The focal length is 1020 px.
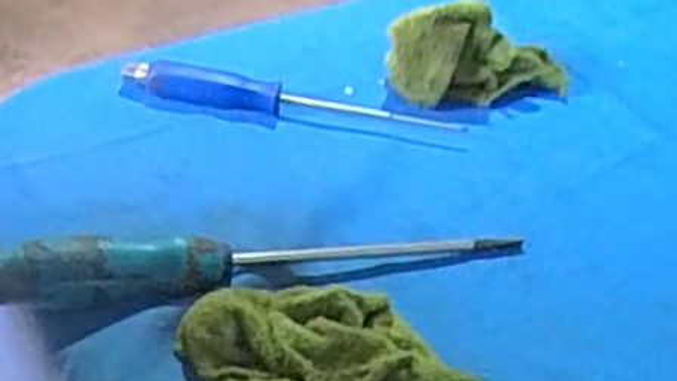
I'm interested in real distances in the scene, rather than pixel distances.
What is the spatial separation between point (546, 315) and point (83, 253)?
20.9 centimetres

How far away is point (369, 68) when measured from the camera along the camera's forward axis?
2.071ft

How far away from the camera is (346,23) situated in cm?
67.0

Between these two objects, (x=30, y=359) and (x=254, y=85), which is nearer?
(x=30, y=359)

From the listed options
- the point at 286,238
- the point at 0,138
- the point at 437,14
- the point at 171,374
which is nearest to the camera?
the point at 171,374

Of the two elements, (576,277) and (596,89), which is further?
(596,89)

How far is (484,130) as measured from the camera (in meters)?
0.587

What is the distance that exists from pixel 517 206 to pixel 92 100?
0.787 ft

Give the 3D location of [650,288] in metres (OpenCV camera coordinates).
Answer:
(0.143, 0.045, 0.496)

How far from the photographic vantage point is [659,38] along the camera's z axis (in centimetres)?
69.8

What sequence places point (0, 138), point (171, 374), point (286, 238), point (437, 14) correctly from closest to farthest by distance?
point (171, 374), point (286, 238), point (0, 138), point (437, 14)

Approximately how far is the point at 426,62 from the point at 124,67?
0.173 meters

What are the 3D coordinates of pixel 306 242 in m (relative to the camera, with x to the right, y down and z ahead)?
(-0.015, 0.024, 0.475)

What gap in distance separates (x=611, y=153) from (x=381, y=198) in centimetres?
14.2

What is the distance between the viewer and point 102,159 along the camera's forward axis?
0.522m

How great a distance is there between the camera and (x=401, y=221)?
50.8 cm

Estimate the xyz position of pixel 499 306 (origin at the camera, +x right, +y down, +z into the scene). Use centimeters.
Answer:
(7.2, 5.2, 47.7)

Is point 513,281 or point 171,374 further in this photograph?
point 513,281

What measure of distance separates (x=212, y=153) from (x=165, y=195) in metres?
0.047

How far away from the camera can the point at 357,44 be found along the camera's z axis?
0.653 meters

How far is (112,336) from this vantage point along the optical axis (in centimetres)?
41.9

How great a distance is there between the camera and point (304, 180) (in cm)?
52.8

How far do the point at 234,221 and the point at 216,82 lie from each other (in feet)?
0.359
